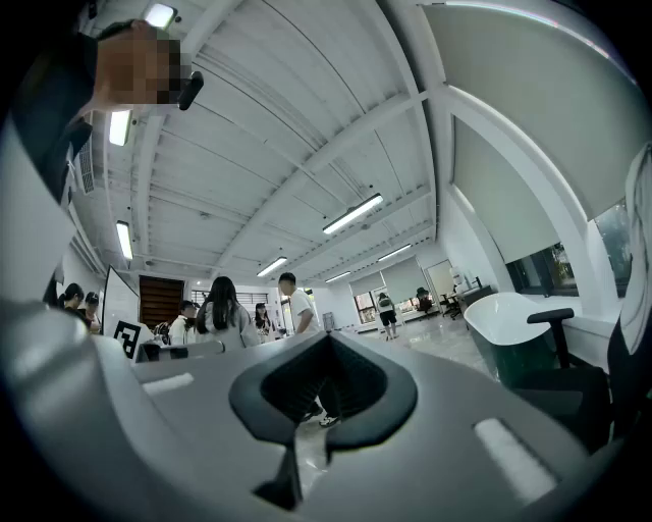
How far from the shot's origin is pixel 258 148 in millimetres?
1346

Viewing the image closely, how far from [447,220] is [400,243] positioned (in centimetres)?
152.9

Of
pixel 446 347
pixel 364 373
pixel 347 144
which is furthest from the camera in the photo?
pixel 446 347

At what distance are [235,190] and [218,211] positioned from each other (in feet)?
1.474

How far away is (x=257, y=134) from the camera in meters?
1.063

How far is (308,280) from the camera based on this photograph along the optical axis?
14.678 feet

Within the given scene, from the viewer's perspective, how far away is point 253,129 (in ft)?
3.347

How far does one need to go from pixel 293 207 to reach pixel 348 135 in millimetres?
1335

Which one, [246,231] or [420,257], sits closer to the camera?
[246,231]

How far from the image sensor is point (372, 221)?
3041 millimetres

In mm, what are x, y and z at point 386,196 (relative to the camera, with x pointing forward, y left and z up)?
(2599, -1026, 1149)

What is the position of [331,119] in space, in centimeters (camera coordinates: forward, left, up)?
(126.0, -1.2, 143.5)

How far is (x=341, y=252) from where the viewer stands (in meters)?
4.147

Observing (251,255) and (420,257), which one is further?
(420,257)

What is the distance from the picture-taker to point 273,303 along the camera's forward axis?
4.076m

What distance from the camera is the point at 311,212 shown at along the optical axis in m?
2.541

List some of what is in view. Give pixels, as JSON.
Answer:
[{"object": "window", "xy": [540, 269]}, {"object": "roller blind", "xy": [514, 190]}]

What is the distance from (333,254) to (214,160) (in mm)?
3228
